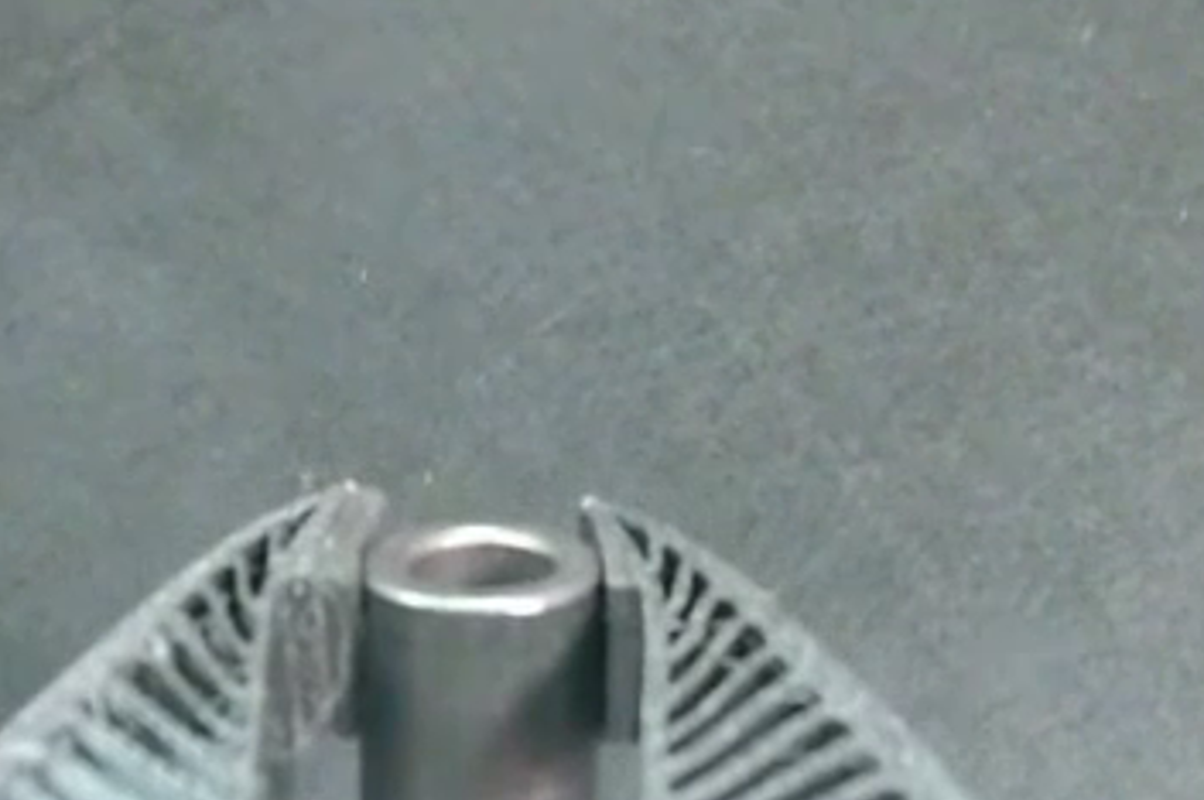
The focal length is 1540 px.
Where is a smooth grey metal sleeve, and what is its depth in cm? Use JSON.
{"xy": [480, 617], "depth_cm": 12.0}
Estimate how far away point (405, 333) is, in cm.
21.9
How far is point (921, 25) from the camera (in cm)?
24.9
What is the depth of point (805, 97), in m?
0.241
